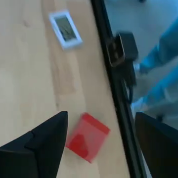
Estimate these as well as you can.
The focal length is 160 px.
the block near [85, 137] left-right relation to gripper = left
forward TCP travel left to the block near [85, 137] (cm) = 9
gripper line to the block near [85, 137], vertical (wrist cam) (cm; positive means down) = 8
